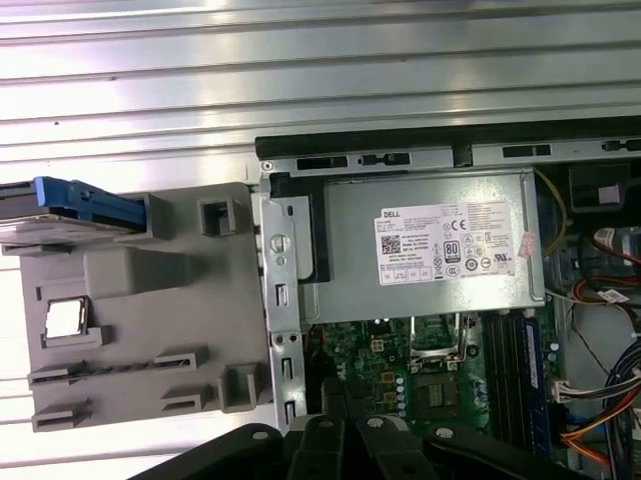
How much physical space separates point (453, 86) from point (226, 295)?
0.299 metres

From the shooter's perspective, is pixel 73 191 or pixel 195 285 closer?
pixel 73 191

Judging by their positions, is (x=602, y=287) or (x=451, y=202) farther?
(x=602, y=287)

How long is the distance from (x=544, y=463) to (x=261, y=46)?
39.8 cm

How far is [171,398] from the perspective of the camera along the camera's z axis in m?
0.340

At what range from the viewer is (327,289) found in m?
0.219

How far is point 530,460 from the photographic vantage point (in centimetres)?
9.6

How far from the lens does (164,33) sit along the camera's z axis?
15.15 inches

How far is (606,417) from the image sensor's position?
1.029 ft

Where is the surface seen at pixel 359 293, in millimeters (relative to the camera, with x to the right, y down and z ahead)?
(22, 27, 219)

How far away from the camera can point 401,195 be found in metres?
0.221

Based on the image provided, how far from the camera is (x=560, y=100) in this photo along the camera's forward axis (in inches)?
15.41

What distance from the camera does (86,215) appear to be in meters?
0.249

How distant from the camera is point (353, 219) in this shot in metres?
0.220

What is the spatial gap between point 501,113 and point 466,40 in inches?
3.19

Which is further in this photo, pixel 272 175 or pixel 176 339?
pixel 176 339

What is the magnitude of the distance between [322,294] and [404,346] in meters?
0.171

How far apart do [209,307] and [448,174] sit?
246 millimetres

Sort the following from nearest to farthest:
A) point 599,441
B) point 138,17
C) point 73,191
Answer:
point 73,191 < point 599,441 < point 138,17

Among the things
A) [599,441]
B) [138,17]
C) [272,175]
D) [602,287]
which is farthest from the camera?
[138,17]

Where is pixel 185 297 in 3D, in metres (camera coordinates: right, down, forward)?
(-0.122, 0.049, 0.367)

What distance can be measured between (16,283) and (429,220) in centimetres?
38.1

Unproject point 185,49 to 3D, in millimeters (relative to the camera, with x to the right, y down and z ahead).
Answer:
(-129, -191, 385)
